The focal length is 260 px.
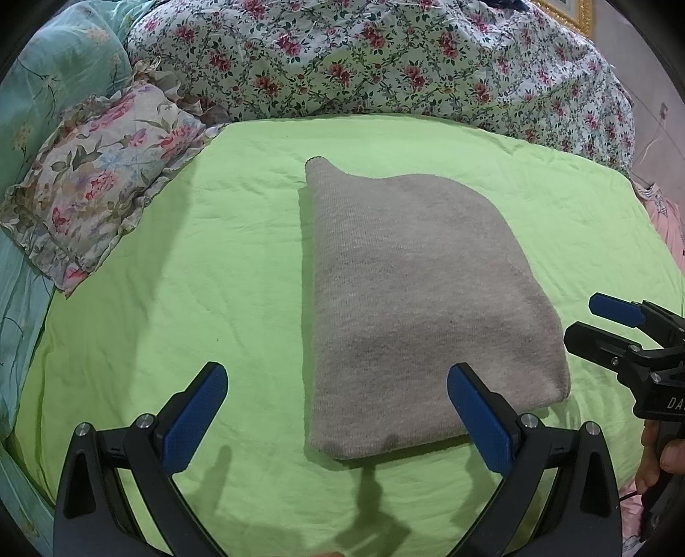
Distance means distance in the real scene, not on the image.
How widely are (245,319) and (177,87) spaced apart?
51.7cm

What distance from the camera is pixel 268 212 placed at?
0.325m

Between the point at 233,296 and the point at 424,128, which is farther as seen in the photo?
the point at 424,128

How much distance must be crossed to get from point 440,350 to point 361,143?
1.208 ft

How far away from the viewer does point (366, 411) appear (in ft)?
0.548

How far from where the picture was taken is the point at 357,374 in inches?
6.86

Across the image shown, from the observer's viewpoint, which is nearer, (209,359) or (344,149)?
(209,359)

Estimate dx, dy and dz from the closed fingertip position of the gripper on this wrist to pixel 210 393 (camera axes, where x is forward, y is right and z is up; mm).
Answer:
(-44, -50, -7)

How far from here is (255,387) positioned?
0.686 ft

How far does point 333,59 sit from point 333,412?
21.50 inches

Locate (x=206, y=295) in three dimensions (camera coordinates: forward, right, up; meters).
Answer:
(0.260, -0.145, -0.011)

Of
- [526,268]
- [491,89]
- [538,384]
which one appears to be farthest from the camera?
[491,89]

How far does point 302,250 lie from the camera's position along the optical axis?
11.45 inches

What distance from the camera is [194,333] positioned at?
0.773ft

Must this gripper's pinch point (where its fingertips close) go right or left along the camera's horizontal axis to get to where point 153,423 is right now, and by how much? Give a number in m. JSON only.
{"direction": "left", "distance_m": 0.056}

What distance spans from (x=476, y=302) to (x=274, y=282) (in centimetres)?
19.4

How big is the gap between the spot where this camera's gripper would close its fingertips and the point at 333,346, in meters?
0.052

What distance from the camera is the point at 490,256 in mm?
221

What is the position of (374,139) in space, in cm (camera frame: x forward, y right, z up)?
(41.0, 6.1, 25.5)

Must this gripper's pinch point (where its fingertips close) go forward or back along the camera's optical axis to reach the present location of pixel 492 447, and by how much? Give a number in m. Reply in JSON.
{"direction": "back", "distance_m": 0.067}

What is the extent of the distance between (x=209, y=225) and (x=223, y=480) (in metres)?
0.297

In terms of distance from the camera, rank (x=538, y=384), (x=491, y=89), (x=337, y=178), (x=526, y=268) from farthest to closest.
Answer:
(x=491, y=89) → (x=337, y=178) → (x=526, y=268) → (x=538, y=384)

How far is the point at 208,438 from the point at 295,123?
0.519 metres

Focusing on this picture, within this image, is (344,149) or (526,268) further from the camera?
(344,149)

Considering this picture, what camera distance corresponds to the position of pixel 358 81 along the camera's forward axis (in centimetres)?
41.3

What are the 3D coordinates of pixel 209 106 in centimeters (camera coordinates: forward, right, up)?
(42.7, -28.4, 39.2)

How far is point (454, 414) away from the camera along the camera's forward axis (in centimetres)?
16.4
